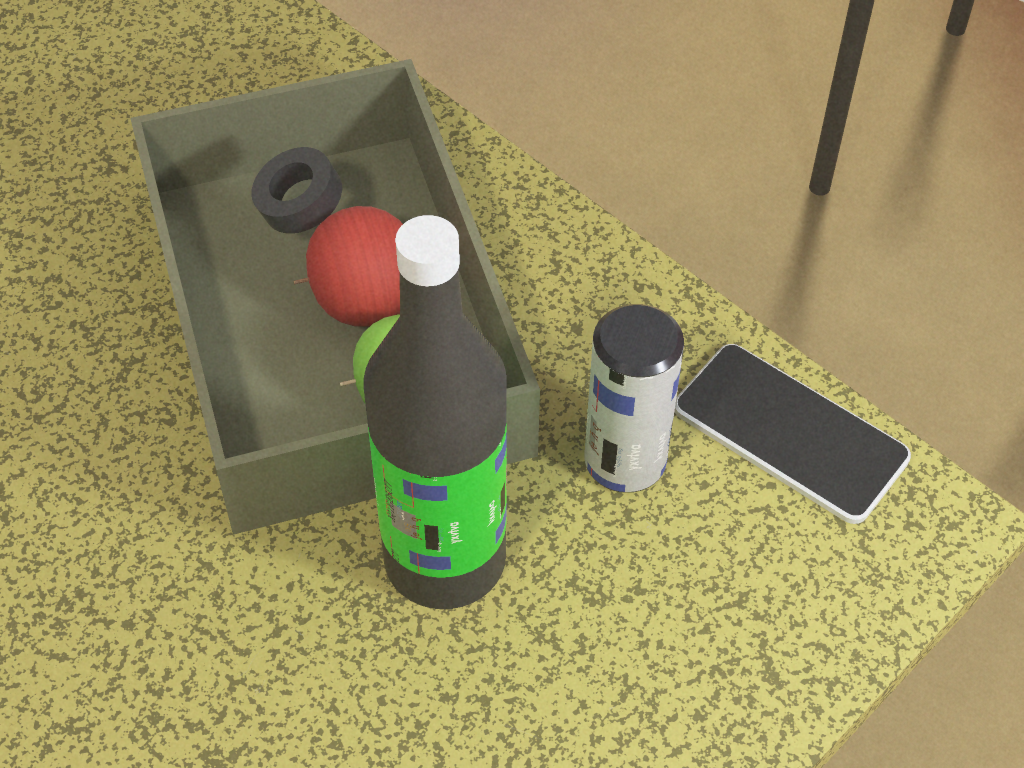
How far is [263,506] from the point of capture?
1.036m

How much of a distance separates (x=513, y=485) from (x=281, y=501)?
0.485ft

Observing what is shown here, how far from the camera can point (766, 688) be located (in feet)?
3.255

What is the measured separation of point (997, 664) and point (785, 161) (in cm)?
75.7

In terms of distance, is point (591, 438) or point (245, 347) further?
point (245, 347)

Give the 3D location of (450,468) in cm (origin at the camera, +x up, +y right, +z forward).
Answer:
(-4.5, -3.3, 89.4)

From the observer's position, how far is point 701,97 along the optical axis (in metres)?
2.323

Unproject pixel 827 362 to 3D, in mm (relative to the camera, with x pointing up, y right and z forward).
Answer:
(26, 387, 2060)

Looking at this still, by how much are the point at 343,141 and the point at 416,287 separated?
447 millimetres

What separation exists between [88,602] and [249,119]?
0.364 metres

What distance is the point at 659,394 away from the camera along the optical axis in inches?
38.71

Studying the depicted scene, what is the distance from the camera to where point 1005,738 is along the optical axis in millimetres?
1775

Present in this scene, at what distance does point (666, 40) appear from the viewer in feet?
7.836

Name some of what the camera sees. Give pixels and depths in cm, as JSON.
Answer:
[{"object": "bottle", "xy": [437, 431], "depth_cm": 86.7}]

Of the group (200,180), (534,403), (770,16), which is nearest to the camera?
(534,403)

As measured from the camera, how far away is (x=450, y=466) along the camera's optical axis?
0.893m

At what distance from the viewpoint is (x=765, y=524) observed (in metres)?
1.057

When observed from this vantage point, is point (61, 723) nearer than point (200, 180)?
Yes
